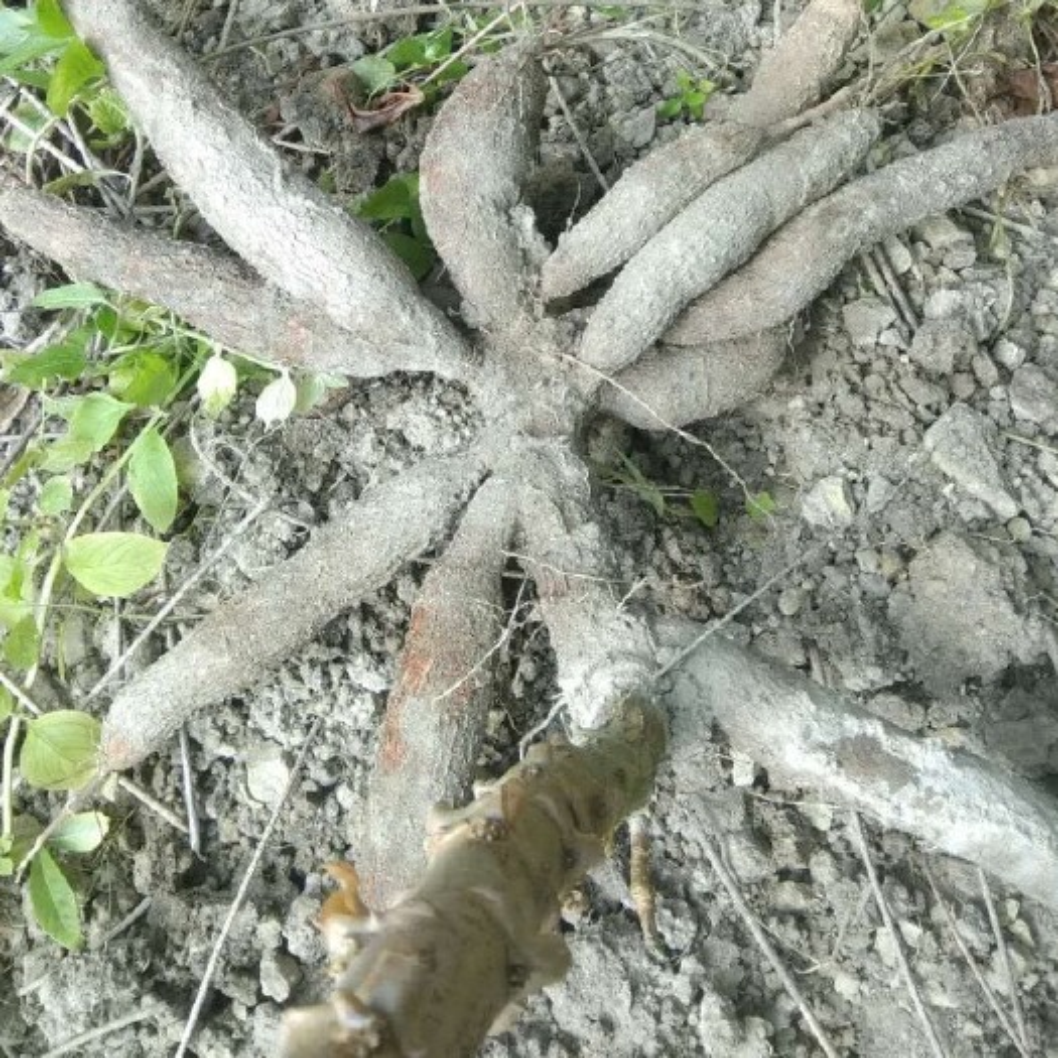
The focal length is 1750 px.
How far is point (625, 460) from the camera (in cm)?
85.5
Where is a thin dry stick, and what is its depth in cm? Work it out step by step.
Pixel: (895, 940)
Edges: (851, 813), (940, 1056)
Size in pixels = sqrt((940 - 851)**2 + (1056 - 813)**2) = 259 px
Real size ~ 11.2 cm
Distance = focal length * real size / size in pixels = 1750 * 11.2 / 259 = 75.7 cm
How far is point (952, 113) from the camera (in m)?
0.897
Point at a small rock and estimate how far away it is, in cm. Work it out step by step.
Pixel: (970, 458)
Edges: (944, 414), (1008, 516)
Size in pixels = sqrt((1008 - 944)**2 + (516 - 414)**2) = 120 px
Real size ~ 5.8 cm
Distance = focal length * real size / size in pixels = 1750 * 5.8 / 120 = 84.6 cm
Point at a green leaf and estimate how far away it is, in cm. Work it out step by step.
Pixel: (154, 480)
Edges: (146, 430), (160, 531)
Size in pixels = sqrt((160 - 146)**2 + (531 - 430)**2) = 102 px
Real size ~ 4.8 cm
Distance = focal length * real size / size in pixels = 1750 * 4.8 / 102 = 82.4 cm
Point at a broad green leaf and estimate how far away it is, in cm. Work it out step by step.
Pixel: (55, 901)
Edges: (37, 853), (71, 950)
Size in pixels = sqrt((71 - 37)**2 + (950 - 853)**2) = 103 px
Real size ~ 4.7 cm
Distance = focal length * real size / size in pixels = 1750 * 4.7 / 103 = 79.9 cm
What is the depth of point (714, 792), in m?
0.811
